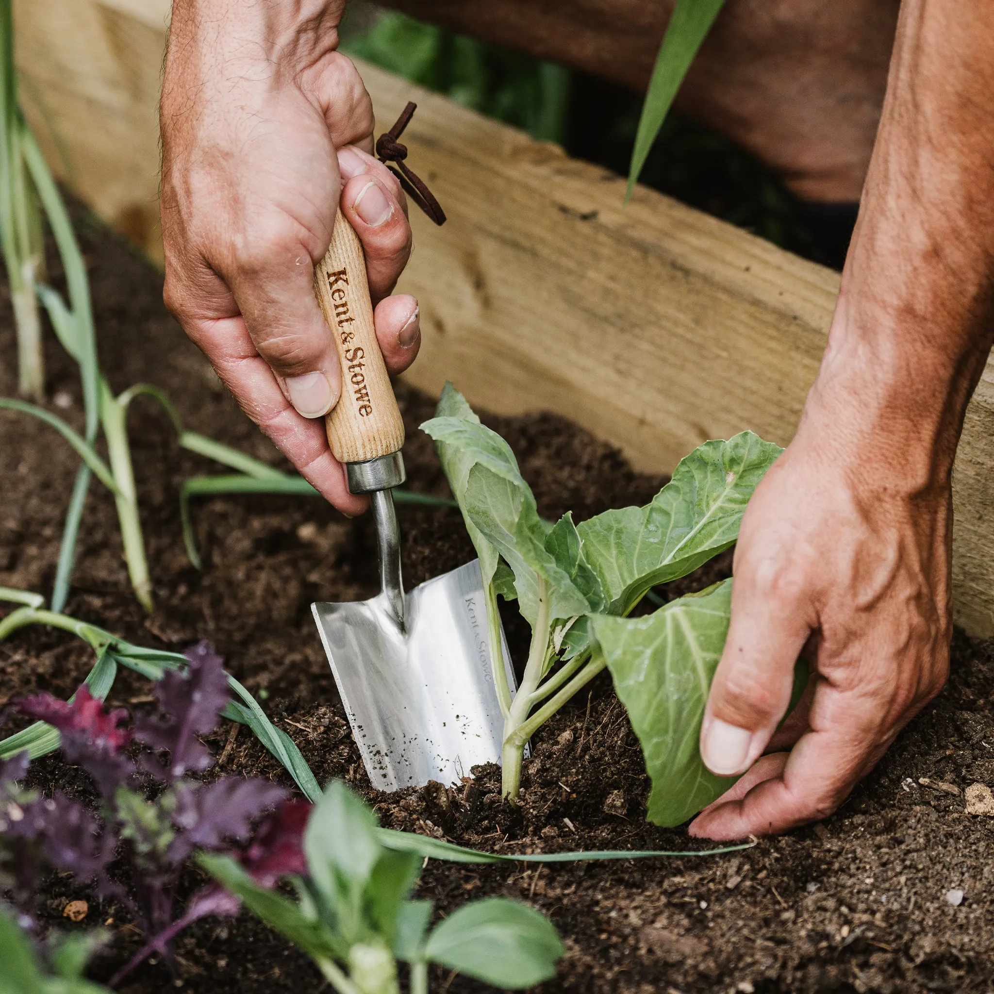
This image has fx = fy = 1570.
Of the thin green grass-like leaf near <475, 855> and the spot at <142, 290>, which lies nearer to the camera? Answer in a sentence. It's the thin green grass-like leaf near <475, 855>.
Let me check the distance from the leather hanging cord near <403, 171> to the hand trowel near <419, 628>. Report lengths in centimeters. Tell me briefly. approx 20.7 cm
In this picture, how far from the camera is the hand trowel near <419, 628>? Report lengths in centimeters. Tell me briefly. 70.9 cm.
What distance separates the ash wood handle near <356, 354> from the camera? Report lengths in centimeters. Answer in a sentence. It's 68.1 cm away.
